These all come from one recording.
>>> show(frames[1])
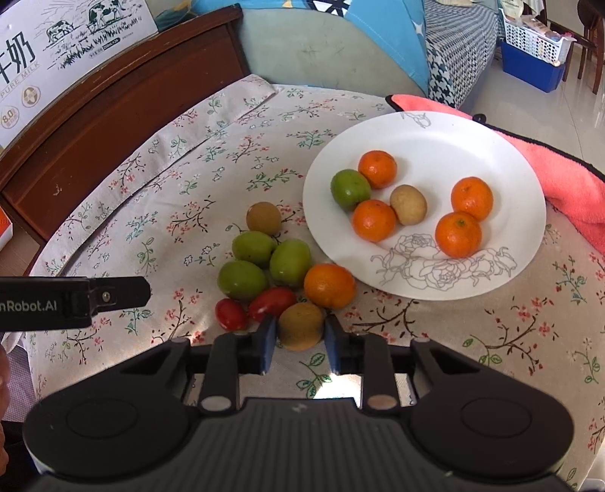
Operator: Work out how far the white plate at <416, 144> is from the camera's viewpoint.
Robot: That's 24.0 centimeters.
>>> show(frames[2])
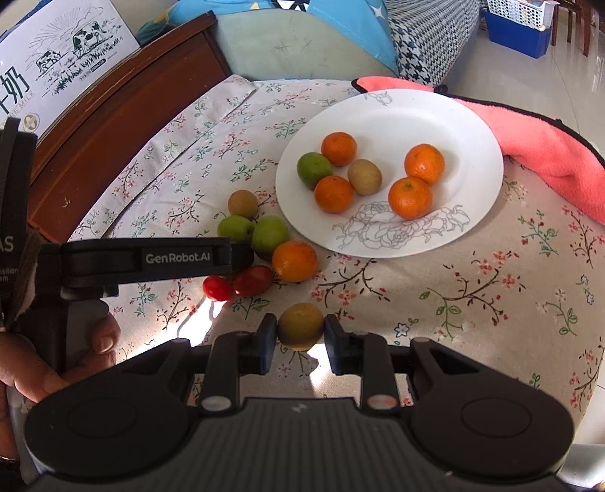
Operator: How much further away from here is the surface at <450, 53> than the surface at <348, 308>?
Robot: About 38.7 centimeters.
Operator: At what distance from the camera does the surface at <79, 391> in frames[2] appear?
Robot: Approximately 4.9 centimeters.
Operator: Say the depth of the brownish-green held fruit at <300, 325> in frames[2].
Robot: About 13.3 centimeters from the camera.
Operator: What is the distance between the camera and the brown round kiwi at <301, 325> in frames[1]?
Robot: 13.6 centimeters, roughly.
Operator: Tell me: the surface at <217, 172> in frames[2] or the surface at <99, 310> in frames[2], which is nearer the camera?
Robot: The surface at <99, 310> in frames[2], it seems.
